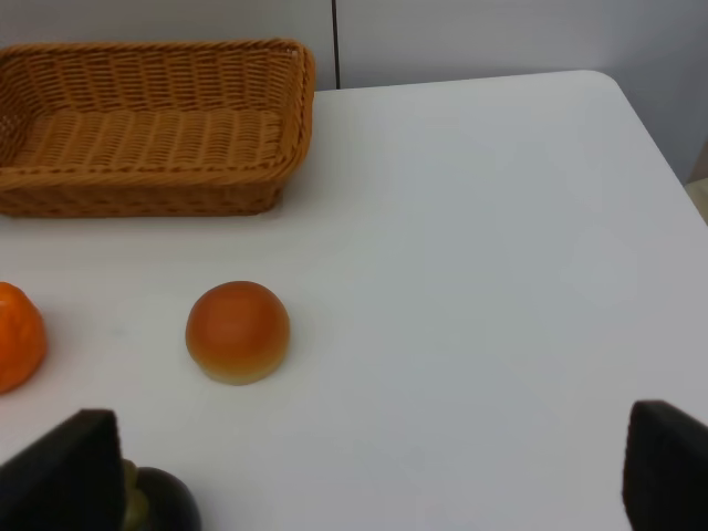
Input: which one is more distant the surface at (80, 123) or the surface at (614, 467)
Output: The surface at (80, 123)
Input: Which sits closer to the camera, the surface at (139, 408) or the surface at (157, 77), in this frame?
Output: The surface at (139, 408)
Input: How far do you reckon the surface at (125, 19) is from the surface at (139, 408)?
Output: ~40.4 centimeters
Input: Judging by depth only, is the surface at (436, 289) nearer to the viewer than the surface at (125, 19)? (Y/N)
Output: Y
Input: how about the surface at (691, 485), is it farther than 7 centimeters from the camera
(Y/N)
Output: Y
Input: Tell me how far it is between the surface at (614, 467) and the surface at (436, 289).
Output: ~16.8 centimeters
